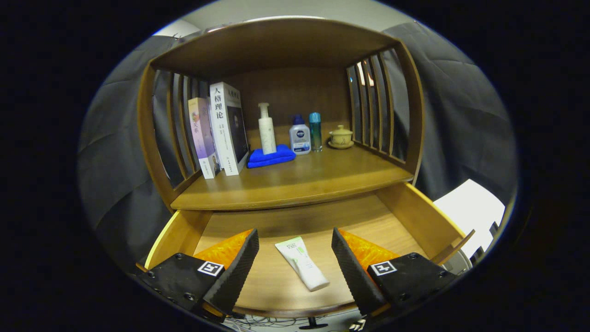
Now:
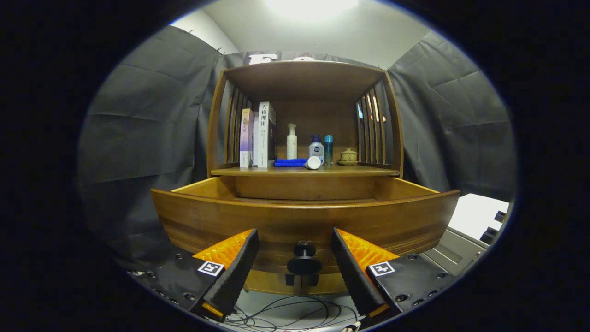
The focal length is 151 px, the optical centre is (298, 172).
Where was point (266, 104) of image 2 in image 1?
[219, 86]
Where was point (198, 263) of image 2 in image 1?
on the gripper
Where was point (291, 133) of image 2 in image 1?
[263, 115]
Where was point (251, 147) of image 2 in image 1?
[213, 148]
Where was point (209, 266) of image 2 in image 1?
on the gripper
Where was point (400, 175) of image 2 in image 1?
[413, 182]
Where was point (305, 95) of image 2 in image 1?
[277, 61]
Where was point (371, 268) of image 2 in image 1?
on the gripper
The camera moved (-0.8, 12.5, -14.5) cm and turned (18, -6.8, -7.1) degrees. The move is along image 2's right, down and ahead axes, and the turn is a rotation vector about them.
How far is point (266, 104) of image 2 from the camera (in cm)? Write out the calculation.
Match in image 1: (219, 86)
Lens distortion: too large to triangulate
Estimated depth ≈ 48.5 cm
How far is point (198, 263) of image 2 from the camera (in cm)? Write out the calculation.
Match in image 1: it moves with the camera, so can't triangulate
Estimated depth ≈ 6.1 cm
